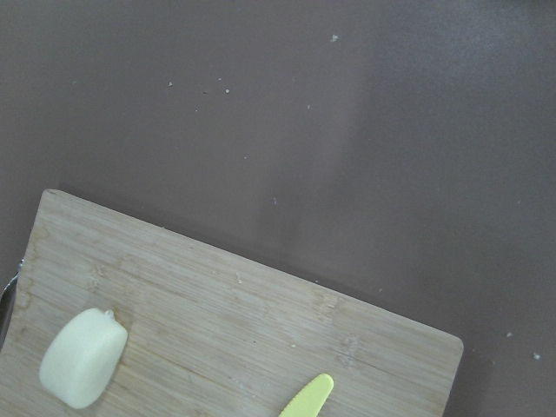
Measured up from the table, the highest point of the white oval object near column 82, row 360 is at 6.0 centimeters.
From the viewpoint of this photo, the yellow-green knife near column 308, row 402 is 26.0 centimeters away.
